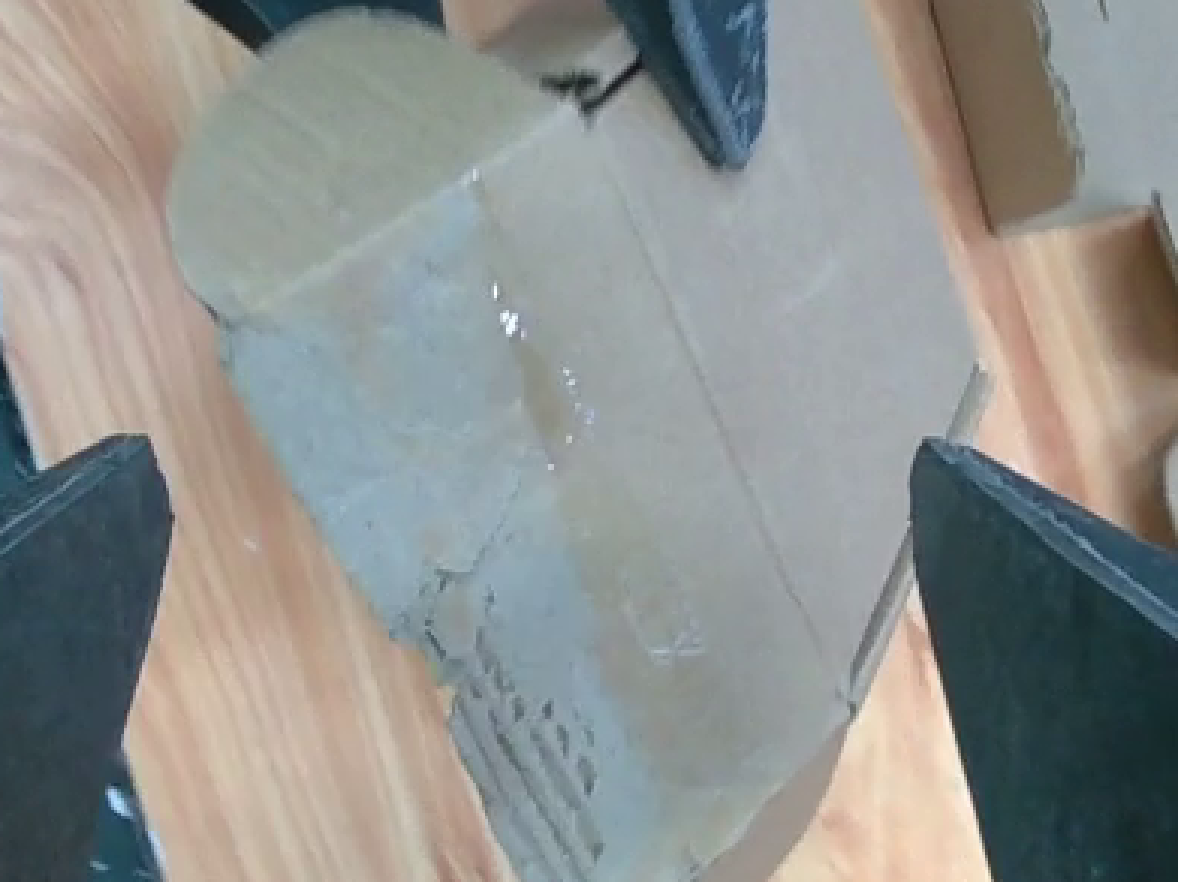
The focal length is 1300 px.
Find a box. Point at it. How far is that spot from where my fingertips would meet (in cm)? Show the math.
Where the fingertips would meet: at (492, 474), depth ~ 14.9 cm
Box: at (598, 356), depth ~ 17.3 cm
Forward = object depth - fingertip depth = 17.3 - 14.9 = 2.4 cm
Right of the fingertips ~ 1.3 cm
Down from the fingertips ~ -1.3 cm
Total distance = sqrt(forward**2 + right**2 + down**2) = sqrt(2.4**2 + 1.3**2 + (-1.3)**2) = 3.0 cm
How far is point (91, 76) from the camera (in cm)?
29.7
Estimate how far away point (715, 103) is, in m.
0.184
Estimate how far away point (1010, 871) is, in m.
0.119
